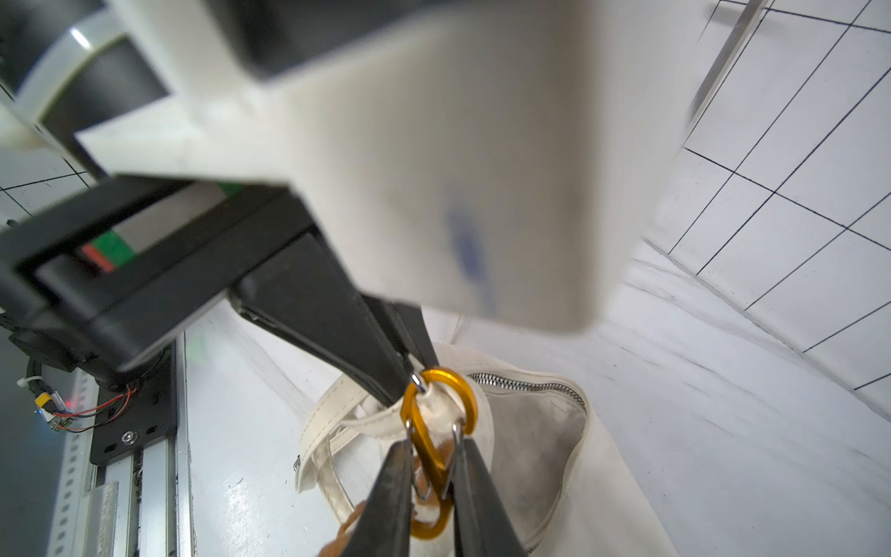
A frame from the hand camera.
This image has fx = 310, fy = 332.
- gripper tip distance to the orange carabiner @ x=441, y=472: 0.004 m
